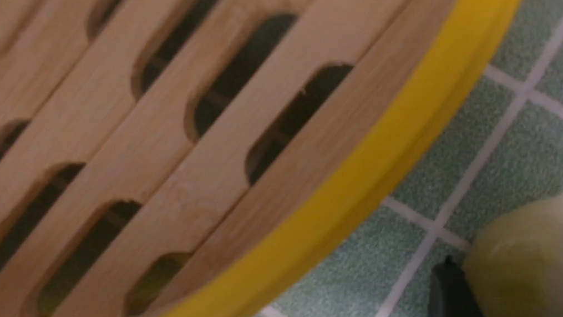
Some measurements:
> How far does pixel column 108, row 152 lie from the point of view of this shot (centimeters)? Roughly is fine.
about 11 centimeters
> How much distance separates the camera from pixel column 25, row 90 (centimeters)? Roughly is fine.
about 11 centimeters
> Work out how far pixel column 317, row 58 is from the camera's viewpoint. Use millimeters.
about 99 millimeters
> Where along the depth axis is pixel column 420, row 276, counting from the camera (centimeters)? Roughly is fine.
about 13 centimeters
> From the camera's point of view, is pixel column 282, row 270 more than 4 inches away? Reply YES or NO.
NO
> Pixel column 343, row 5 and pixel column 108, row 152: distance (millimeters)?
about 58 millimeters
